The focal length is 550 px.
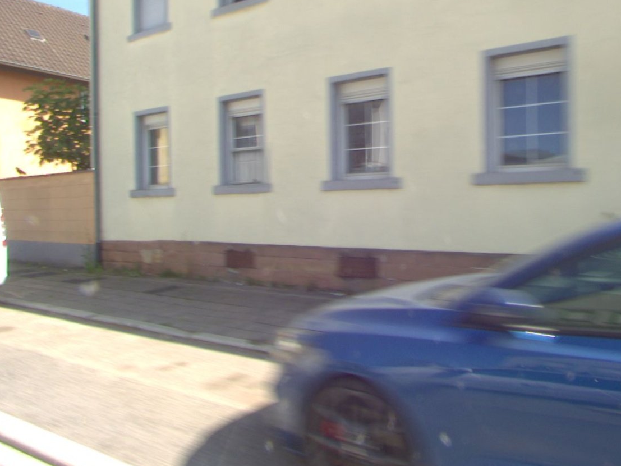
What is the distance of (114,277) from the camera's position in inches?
424

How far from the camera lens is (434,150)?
719 cm

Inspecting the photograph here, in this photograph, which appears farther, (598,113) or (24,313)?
(24,313)

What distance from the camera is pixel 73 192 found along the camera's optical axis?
42.1ft

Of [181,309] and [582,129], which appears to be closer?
[582,129]

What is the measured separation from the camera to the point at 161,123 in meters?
11.1

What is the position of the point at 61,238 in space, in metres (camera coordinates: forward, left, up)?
(13.26, 5.65, -0.10)

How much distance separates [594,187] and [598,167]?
214 millimetres

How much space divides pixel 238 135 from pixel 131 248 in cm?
332

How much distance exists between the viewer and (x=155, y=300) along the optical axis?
850 cm

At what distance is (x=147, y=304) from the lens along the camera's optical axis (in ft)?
27.0

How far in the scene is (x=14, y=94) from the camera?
20491 millimetres

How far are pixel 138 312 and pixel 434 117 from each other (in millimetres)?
4654

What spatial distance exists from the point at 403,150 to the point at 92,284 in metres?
5.90

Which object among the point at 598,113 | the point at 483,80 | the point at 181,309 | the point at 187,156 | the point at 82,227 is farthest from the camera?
the point at 82,227

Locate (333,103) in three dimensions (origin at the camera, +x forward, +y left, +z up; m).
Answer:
(8.21, -0.35, 1.87)

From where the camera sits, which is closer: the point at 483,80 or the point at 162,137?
the point at 483,80

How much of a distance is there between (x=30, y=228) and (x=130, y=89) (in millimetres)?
5121

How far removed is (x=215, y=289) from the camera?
8.97 m

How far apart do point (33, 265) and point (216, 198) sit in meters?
5.65

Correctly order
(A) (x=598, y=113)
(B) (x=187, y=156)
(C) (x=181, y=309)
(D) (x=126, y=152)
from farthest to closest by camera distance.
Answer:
1. (D) (x=126, y=152)
2. (B) (x=187, y=156)
3. (C) (x=181, y=309)
4. (A) (x=598, y=113)

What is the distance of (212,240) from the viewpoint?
1001 cm

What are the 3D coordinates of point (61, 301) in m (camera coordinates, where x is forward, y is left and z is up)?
(8.53, 3.62, -0.95)
